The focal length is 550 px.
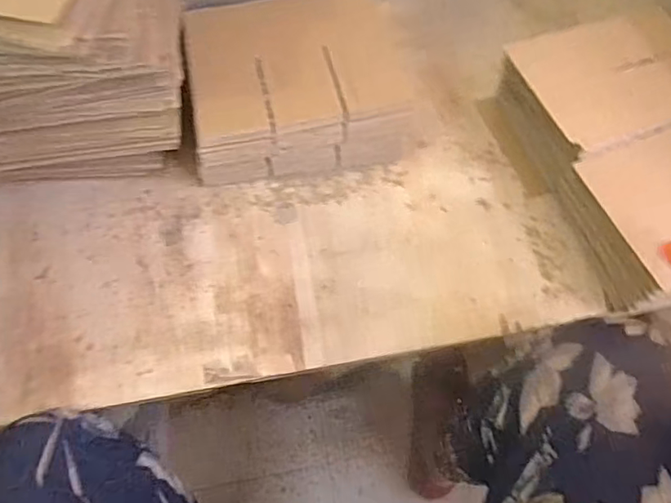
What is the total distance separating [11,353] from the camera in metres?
0.531

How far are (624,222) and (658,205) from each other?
4.6cm

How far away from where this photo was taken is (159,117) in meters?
0.540

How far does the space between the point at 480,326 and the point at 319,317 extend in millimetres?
160

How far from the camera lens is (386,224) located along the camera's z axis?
1.951 ft

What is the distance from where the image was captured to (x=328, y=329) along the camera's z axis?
1.769 ft

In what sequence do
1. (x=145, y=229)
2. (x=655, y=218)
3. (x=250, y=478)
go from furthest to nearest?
(x=250, y=478) → (x=145, y=229) → (x=655, y=218)

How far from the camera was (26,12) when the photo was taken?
0.392 m

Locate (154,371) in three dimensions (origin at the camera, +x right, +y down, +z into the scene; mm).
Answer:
(-173, 116, 529)

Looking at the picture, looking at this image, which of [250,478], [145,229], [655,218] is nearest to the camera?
[655,218]

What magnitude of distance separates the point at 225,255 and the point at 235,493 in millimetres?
404

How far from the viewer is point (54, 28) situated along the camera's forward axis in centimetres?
39.7

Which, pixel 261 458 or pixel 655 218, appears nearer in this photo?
pixel 655 218

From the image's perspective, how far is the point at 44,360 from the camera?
529mm

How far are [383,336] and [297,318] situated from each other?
8.7 centimetres

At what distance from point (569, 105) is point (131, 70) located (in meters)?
0.450

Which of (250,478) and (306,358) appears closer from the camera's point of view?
(306,358)

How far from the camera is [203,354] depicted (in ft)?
1.747

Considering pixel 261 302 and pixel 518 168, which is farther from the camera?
pixel 518 168

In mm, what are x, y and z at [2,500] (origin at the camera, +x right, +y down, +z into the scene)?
(-254, 190, 424)

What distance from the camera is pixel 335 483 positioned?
79.4cm

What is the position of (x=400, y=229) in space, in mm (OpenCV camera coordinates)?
(70, -24, 588)

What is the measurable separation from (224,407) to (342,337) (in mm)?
377
